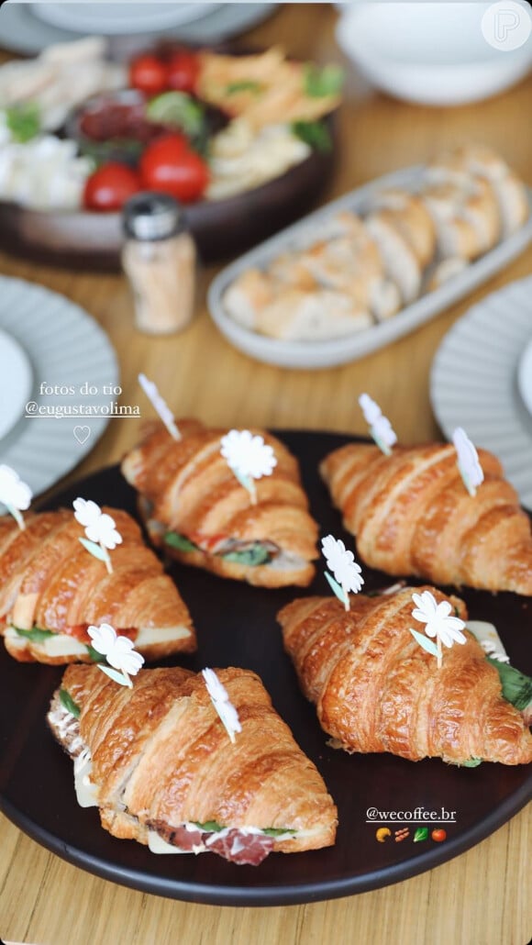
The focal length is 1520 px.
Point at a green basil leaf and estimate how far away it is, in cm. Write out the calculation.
Location: (178, 112)
Opposite edges: (149, 102), (204, 121)
Apparent span = √((204 - 149)² + (121 - 102)²) = 58 px
Physical span ≈ 4.1 cm
Depth = focal length · physical span / apparent span = 1520 · 4.1 / 58 = 107.4 cm
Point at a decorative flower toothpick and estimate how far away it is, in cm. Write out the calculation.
Location: (436, 624)
Opposite edges: (423, 592), (440, 666)
Apparent span = √((440 - 423)² + (666 - 592)²) = 76 px
Physical span ≈ 3.6 cm
Depth = focal length · physical span / apparent span = 1520 · 3.6 / 76 = 72.0 cm
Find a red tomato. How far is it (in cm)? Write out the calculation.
Location: (174, 168)
Opposite edges: (148, 147), (204, 192)
Apparent span = √((204 - 148)² + (192 - 147)²) = 72 px
Physical span ≈ 4.9 cm
Depth = focal length · physical span / apparent span = 1520 · 4.9 / 72 = 103.4 cm
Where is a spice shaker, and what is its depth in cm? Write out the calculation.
Location: (158, 262)
Opposite edges: (150, 191), (167, 333)
Apparent span = √((167 - 150)² + (333 - 191)²) = 143 px
Physical span ≈ 9.0 cm
Depth = focal length · physical span / apparent span = 1520 · 9.0 / 143 = 95.7 cm
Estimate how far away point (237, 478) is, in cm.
82.5
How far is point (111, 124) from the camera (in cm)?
109.5
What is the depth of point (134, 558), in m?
0.797
